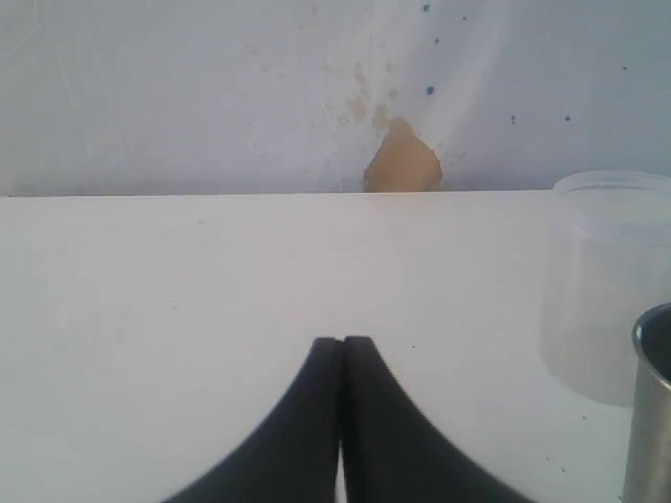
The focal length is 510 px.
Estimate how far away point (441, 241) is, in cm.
59.1
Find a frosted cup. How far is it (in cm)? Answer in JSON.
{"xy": [607, 283], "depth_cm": 32.7}
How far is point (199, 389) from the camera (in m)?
0.39
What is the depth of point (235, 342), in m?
0.43
